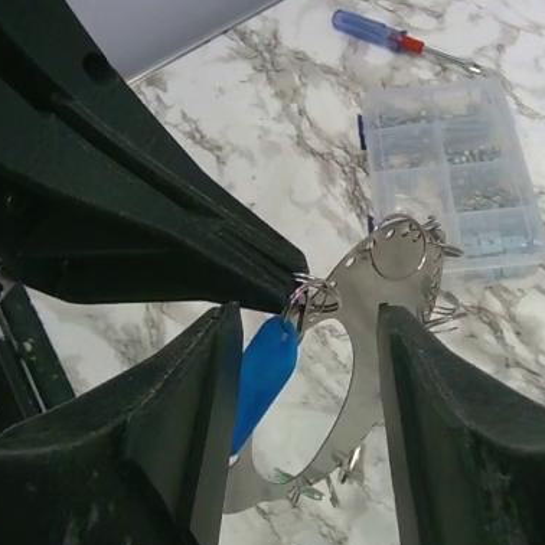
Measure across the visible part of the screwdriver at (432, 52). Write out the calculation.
Physical size: about 19.8 cm
Opposite edges: (332, 17), (491, 73)
Size in pixels = sqrt((491 - 332)^2 + (73 - 17)^2) = 169 px
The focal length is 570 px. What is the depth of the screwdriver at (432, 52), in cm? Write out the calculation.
Depth = focal length * physical size / size in pixels = 570 * 19.8 / 169 = 66.8 cm
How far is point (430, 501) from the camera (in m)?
0.077
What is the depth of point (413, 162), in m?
0.500
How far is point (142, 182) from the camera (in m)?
0.145
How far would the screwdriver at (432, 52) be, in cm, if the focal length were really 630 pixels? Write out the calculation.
Depth = focal length * physical size / size in pixels = 630 * 19.8 / 169 = 73.8 cm
